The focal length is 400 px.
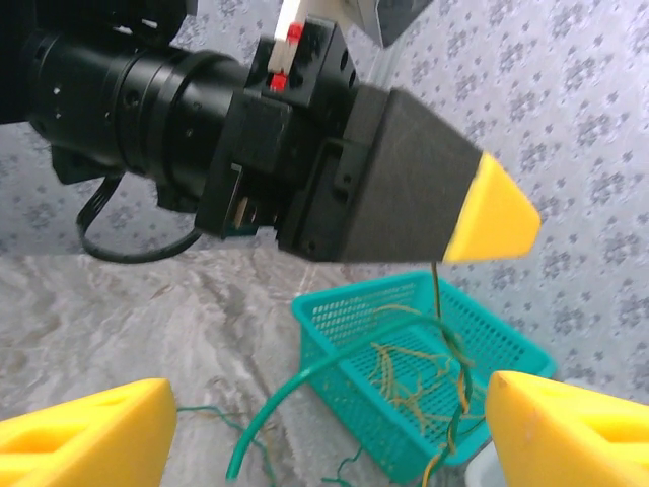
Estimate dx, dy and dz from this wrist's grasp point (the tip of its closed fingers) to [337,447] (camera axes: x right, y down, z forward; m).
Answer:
(0.012, 0.202, 0.366)

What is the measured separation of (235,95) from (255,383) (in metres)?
0.458

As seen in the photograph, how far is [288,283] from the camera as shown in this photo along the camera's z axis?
0.742 metres

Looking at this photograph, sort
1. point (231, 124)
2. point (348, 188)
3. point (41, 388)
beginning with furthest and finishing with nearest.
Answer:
1. point (41, 388)
2. point (348, 188)
3. point (231, 124)

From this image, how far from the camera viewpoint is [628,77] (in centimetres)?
53.5

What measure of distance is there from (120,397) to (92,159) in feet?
0.412

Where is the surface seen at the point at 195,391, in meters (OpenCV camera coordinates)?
(-0.154, 0.173, 0.465)

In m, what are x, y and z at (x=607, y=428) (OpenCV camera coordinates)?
(0.051, 0.034, 0.071)

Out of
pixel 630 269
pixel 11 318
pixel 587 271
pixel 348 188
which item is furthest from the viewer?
pixel 587 271

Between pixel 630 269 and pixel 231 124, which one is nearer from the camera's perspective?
pixel 231 124

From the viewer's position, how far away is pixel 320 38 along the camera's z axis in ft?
0.344

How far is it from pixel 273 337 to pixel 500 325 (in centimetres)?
36.8

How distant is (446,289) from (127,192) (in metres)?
0.583

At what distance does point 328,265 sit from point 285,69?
0.753m

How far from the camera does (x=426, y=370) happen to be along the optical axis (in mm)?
631

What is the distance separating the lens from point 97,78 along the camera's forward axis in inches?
5.62

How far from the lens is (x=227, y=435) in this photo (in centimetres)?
42.7

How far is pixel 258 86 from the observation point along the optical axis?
0.112 meters

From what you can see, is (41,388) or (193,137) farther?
(41,388)

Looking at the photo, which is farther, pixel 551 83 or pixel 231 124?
pixel 551 83

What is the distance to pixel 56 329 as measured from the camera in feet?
1.559

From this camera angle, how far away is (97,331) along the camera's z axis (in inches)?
19.46

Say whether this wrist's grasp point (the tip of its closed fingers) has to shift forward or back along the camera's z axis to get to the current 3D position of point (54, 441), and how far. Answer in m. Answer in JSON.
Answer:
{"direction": "back", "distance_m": 0.021}

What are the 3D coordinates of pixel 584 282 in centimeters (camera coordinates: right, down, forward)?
(38.1, 5.7, 57.9)

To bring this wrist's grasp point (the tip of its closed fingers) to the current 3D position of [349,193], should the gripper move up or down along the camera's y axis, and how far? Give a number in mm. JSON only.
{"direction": "up", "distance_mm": 52}

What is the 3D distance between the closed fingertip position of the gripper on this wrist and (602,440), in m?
0.053

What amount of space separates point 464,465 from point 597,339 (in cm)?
28.4
